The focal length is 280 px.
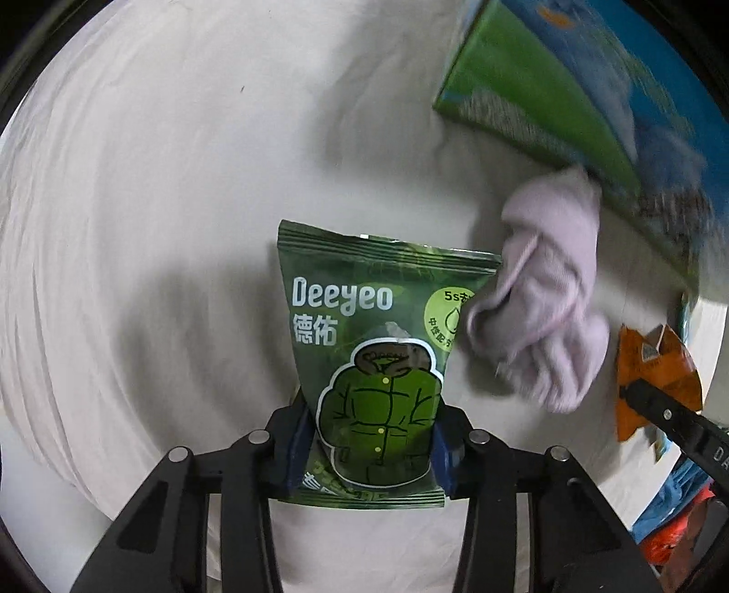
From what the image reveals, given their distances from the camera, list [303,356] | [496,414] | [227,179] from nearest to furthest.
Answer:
1. [303,356]
2. [227,179]
3. [496,414]

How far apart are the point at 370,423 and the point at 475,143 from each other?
5.37 inches

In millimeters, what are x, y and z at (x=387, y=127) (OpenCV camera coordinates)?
(10, -88, 114)

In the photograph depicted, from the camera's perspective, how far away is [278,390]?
0.129 metres

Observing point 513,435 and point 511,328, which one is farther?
point 513,435

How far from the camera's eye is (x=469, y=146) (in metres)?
0.116

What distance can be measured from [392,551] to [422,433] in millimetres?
149

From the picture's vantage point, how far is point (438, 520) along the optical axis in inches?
5.73

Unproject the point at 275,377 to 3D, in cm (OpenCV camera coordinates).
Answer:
(-4.5, 3.2, 12.8)

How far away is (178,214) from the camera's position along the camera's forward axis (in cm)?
11.5

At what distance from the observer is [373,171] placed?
11.7 centimetres

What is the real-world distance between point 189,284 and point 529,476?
16.2cm

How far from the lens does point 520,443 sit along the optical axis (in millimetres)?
139

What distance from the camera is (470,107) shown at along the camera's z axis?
0.097 metres

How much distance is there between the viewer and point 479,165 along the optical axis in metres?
0.117

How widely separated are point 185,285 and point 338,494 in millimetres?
122

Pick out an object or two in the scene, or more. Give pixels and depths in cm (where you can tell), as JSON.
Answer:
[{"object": "white cloth", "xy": [159, 205], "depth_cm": 11.4}, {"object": "green Deeyeo packet", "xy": [369, 347], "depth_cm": 8.3}, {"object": "orange packet", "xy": [651, 365]}, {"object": "lilac sock", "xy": [551, 292]}]

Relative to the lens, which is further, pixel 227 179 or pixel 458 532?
pixel 458 532
